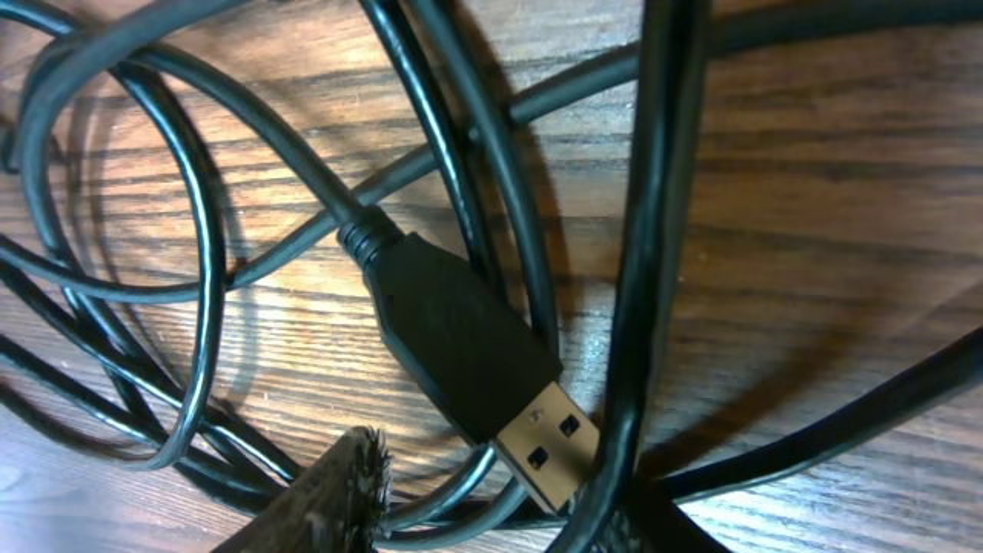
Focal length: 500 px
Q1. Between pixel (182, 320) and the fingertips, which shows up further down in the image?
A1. the fingertips

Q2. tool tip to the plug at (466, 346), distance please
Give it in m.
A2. 0.033

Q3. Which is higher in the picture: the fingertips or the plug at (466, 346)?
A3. the plug at (466, 346)

